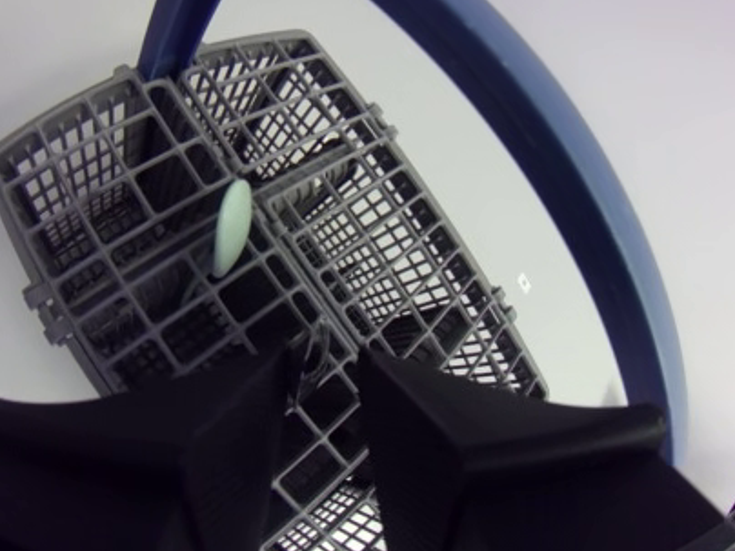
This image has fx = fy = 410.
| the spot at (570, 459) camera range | 41mm |
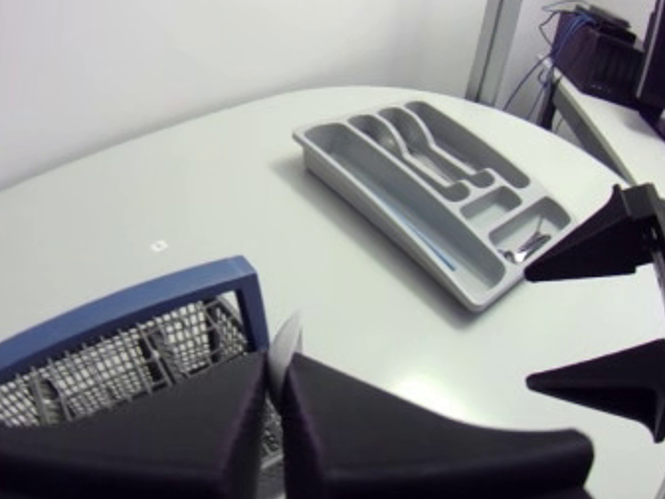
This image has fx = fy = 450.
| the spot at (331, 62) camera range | 902mm |
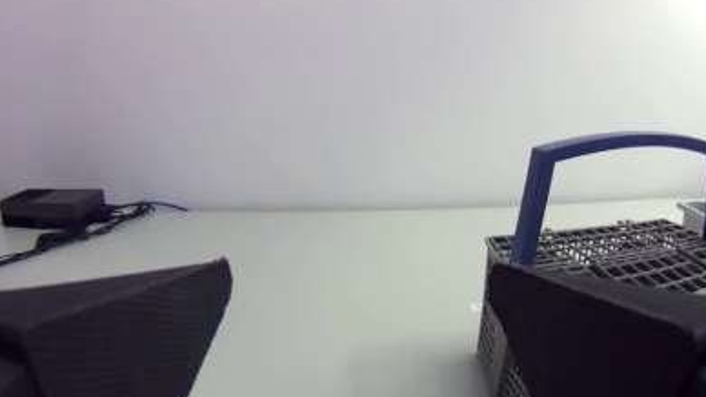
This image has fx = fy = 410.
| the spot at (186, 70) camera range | 735mm |
